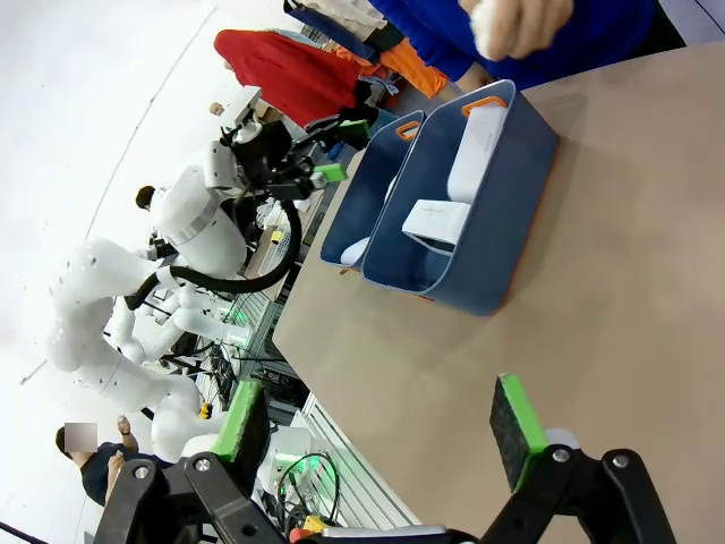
Camera-to-point (299, 70) range? ~2195 millimetres
Work out how far point (698, 394) is from the camera's viewpoint. ~224 millimetres
If you stretched a string from point (59, 217) straight to point (684, 372), how long would it be? ~4147 millimetres
Could you tell me how far apart point (685, 211) and point (698, 394) really are? ~159 millimetres
Of the two, point (684, 372) and point (59, 217), which is closest to the camera? Point (684, 372)
Is point (387, 524) nearer than 1000 millimetres to the camera or not? Yes
Give me the direct distance from point (299, 70) to point (634, 519). ~2530 millimetres
